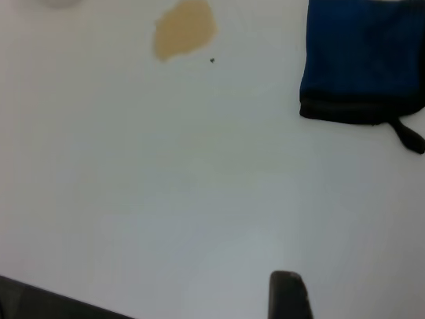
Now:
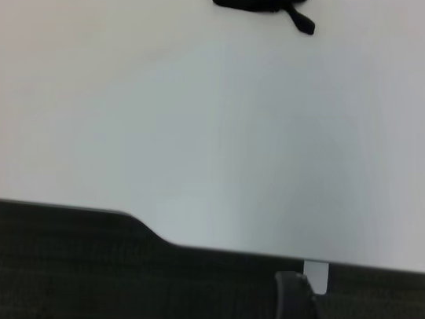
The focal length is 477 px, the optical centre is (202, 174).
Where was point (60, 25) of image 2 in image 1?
[170, 109]
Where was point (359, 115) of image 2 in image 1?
out of view
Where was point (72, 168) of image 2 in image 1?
[161, 278]
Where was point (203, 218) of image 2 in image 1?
out of view
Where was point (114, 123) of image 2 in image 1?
[212, 232]
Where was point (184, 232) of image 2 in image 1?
out of view
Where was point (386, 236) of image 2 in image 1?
out of view
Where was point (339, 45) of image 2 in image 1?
out of view
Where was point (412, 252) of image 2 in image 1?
out of view
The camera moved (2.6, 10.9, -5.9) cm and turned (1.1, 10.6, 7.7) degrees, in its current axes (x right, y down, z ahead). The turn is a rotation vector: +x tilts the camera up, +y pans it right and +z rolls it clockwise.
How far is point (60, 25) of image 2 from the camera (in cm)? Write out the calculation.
Match in image 1: (170, 109)
Lens distortion: small
With the camera's turn undone = (170, 109) rotated by (-1.1, -10.6, -7.7) degrees = (71, 127)
Shift in y = 127 − 25 = 102 px
Pixels from centre = 127 − 174 = -47 px
Depth = (focal length × move down − pixels from centre × move ahead) ÷ shift = (477 × 10.9 − (-47) × (-5.9)) ÷ 102 = (5199.3 − 277.3) ÷ 102 = 4922 ÷ 102 = 48.3 cm
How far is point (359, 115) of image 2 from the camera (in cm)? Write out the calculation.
Match in image 1: out of view, so can't triangulate
Depth ≈ 44.8 cm
